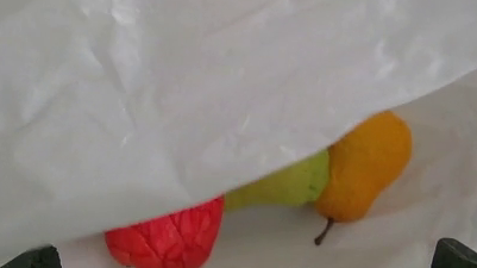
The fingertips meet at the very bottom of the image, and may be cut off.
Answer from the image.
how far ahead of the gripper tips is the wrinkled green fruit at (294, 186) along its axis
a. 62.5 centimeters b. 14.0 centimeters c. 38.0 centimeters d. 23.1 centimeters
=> b
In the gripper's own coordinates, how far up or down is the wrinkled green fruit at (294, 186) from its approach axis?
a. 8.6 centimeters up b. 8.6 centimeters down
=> b
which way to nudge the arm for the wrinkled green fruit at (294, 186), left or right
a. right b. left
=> a
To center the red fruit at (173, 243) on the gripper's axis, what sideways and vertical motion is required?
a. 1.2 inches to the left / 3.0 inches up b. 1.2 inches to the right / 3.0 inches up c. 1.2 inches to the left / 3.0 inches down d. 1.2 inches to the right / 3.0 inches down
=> c
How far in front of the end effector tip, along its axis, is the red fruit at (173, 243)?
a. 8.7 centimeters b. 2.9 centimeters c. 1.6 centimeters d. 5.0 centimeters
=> a
